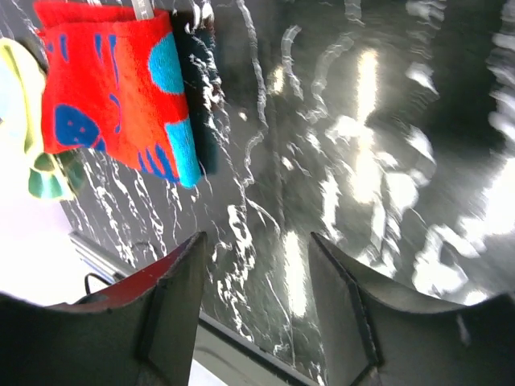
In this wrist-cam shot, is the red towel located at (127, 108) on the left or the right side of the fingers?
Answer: left
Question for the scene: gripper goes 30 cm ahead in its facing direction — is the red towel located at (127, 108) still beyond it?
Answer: nope
